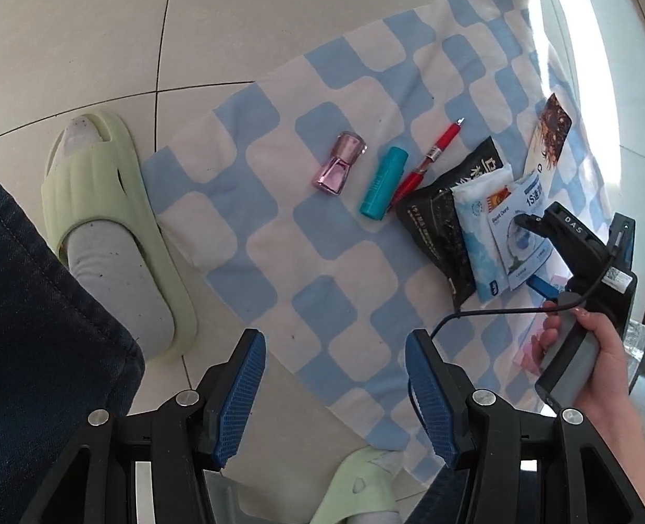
Determine the additional camera distance of the surface at x=223, y=63 over the surface at x=466, y=434.
a: 17.4cm
b: 6.3cm
c: 10.5cm
Answer:
a: 17.4cm
I want to know how far the surface at x=555, y=132 is from the surface at x=401, y=353.
a: 36.7cm
b: 21.0cm
Answer:
a: 36.7cm
Along the viewing direction, how far away is the surface at x=97, y=59?
a: 21.2cm
b: 14.5cm
Answer:
a: 21.2cm
What's the depth of the surface at x=331, y=198 in this frame?
a: 15.1cm
b: 28.3cm
Answer:
b: 28.3cm
From the camera, how far is the surface at x=555, y=132?
a: 33.3cm
b: 19.3cm
Answer:
a: 33.3cm
Depth to the surface at x=373, y=294, please.
a: 7.0cm
b: 31.0cm
c: 14.7cm
d: 3.3cm
Answer:
b: 31.0cm
